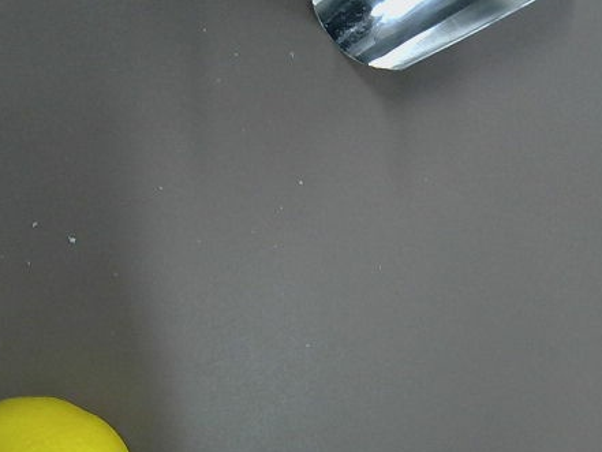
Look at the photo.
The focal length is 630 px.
The distance from the camera to the surface at <400, 276> is 13.1 in.
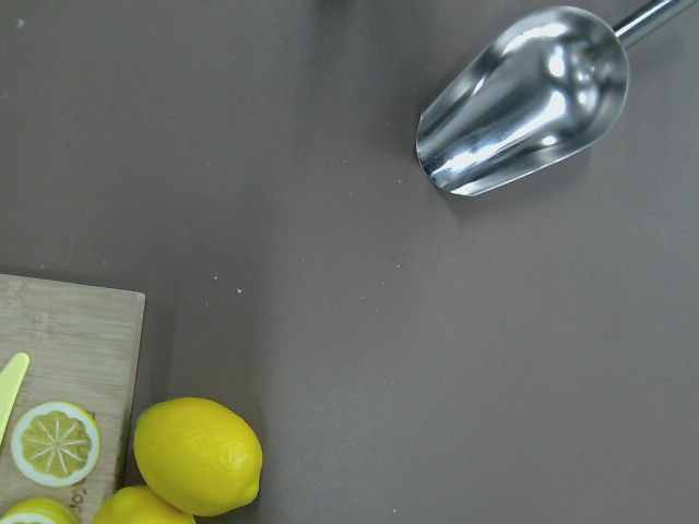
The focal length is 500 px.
The distance from the camera to the surface at <117, 449> is 13.7 in.
